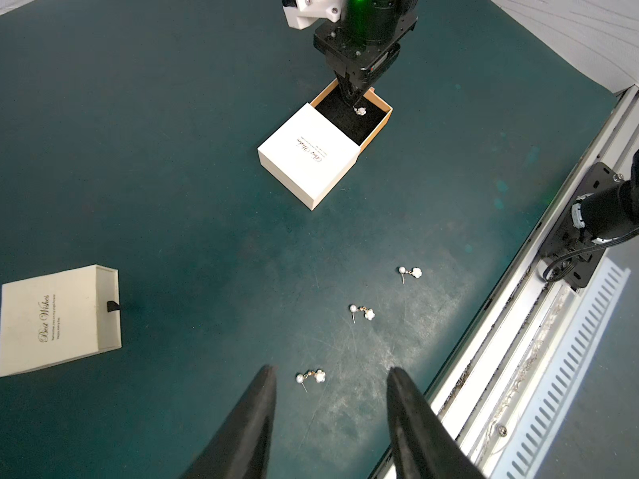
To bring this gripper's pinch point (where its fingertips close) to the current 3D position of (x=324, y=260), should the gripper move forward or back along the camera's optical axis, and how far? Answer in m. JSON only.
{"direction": "forward", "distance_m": 0.235}

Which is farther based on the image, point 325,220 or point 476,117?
point 476,117

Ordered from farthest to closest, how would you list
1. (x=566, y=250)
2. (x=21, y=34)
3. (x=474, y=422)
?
(x=21, y=34) > (x=566, y=250) > (x=474, y=422)

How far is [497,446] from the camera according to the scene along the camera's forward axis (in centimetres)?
29.2

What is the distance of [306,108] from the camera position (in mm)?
342

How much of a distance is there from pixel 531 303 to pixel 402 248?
0.18 metres

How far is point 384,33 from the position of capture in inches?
9.60

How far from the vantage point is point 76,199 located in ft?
1.07

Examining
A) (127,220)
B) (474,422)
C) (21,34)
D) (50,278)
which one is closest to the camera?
(50,278)

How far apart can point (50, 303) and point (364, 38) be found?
0.38 metres

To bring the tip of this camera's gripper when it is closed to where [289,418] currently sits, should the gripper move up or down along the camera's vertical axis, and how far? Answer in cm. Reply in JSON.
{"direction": "down", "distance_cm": 12.7}

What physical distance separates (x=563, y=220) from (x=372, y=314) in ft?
1.00

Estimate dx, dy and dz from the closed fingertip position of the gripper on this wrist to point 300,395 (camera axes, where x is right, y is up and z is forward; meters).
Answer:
(-0.024, -0.108, 0.197)

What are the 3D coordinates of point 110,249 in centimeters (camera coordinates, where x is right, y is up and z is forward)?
(-23.5, -1.0, 31.7)

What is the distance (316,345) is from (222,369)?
101mm

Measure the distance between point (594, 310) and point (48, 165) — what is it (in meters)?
0.71

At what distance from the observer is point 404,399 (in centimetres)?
7.8

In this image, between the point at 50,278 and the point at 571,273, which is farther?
the point at 571,273

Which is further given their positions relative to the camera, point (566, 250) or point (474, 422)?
point (566, 250)

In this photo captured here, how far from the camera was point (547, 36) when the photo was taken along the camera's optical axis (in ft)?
1.53

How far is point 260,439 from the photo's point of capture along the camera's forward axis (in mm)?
79

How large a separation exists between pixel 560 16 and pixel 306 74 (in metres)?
0.49

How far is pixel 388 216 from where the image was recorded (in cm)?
35.2

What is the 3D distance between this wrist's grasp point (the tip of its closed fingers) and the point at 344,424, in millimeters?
237

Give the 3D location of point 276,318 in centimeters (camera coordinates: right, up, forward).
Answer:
(-4.8, -8.4, 31.1)

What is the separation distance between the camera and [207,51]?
1.291 ft

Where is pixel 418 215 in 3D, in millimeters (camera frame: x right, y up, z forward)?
(134, 30, 355)
